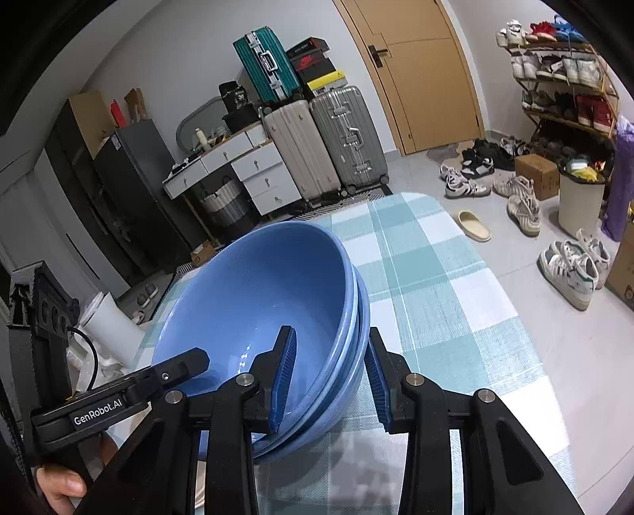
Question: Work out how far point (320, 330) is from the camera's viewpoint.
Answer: The camera is 0.175 meters from point (320, 330).

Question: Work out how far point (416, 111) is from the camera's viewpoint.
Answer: The camera is 1.722 meters from point (416, 111).

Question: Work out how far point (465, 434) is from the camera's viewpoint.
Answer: The camera is 0.061 meters from point (465, 434).

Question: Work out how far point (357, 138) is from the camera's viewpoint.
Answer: The camera is 1.464 meters from point (357, 138).

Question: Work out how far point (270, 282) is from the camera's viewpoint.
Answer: The camera is 0.214 meters from point (270, 282).

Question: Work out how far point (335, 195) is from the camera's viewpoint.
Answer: The camera is 1.737 meters from point (335, 195).

